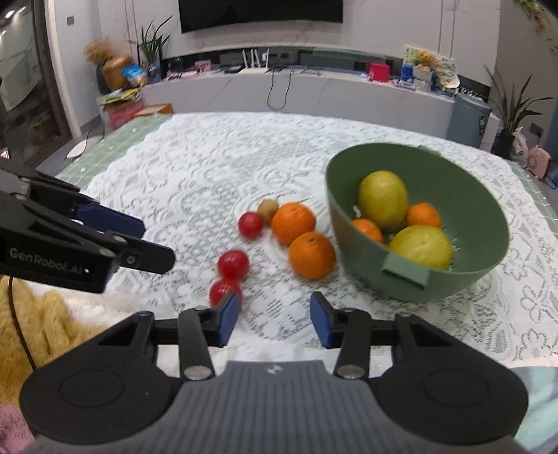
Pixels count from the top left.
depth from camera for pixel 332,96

~150 centimeters.

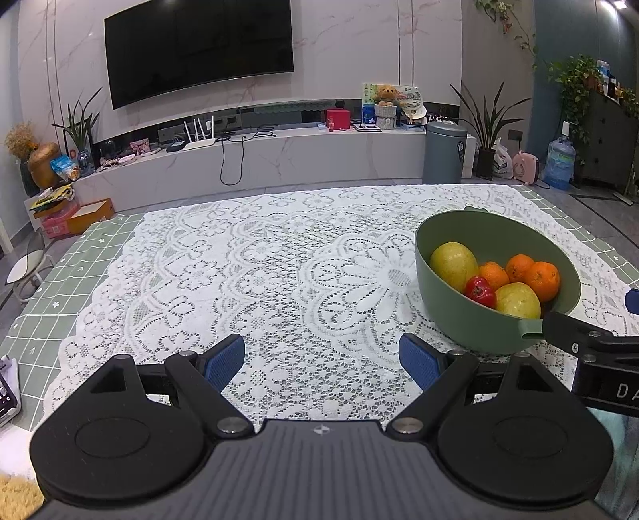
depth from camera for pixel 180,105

~156 centimeters.

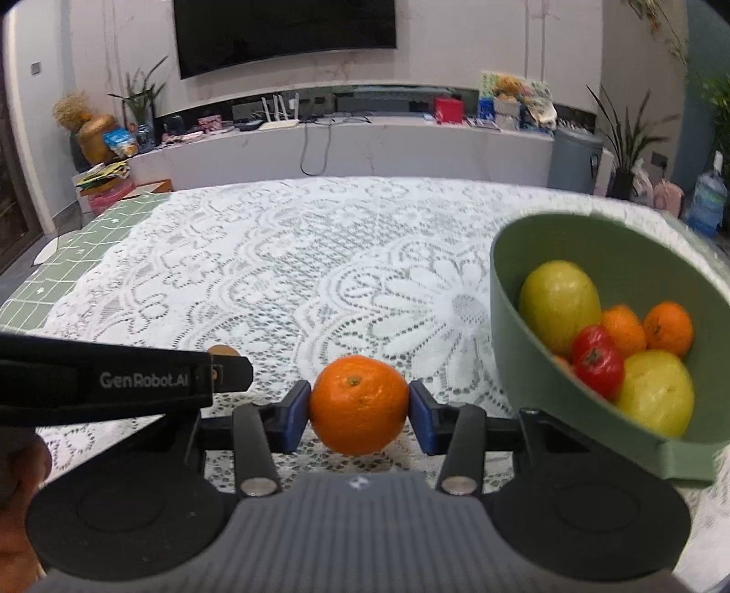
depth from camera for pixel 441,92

~152 centimeters.

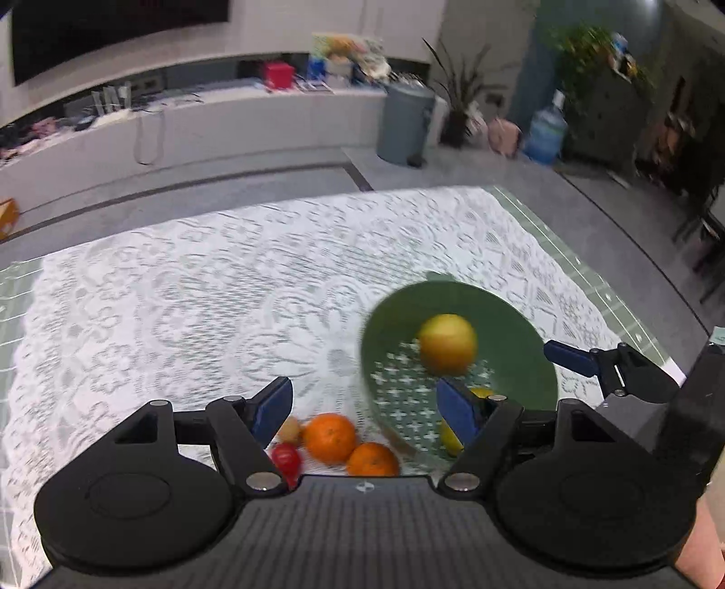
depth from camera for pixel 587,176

~222 centimeters.

